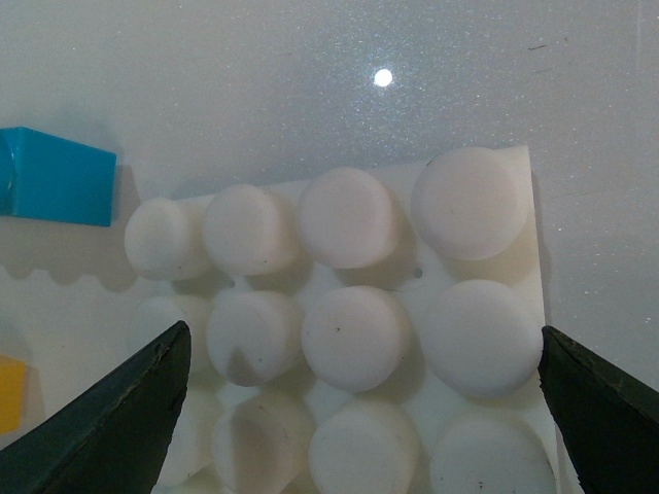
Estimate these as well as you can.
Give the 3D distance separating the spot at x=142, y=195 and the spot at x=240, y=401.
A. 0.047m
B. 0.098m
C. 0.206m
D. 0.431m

B

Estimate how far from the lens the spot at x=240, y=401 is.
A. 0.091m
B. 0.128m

B

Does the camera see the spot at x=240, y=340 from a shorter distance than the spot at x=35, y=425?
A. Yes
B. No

A

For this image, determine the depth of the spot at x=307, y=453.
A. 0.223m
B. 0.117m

B

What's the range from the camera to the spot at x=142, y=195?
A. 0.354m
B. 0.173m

B

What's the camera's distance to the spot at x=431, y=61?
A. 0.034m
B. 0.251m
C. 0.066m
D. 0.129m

D

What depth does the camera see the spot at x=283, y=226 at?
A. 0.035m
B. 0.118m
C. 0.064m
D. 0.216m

B

